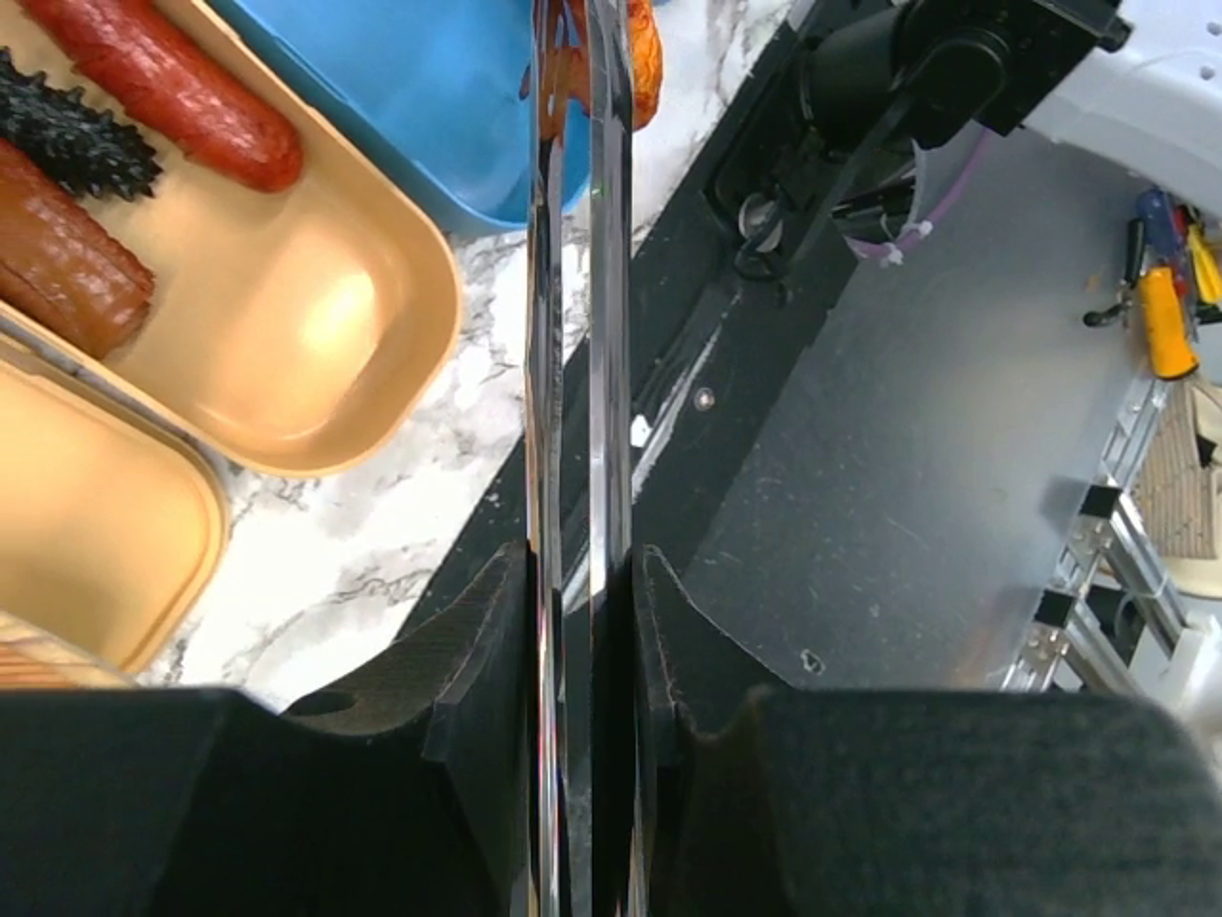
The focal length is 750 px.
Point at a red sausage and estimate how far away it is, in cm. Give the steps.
Position in the image: (121, 42)
Opposite edges: (134, 117), (196, 46)
Span in the image = √((196 - 134)² + (117 - 46)²) = 94 px
Physical span ≈ 2.8 cm
Distance from the camera = focal length × physical span / span in the image = 750 × 2.8 / 94 = 22.3 cm
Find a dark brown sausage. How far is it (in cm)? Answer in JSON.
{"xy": [65, 272], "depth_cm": 21.1}
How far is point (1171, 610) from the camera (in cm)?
77.7
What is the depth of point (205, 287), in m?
0.251
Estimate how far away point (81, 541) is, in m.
0.239
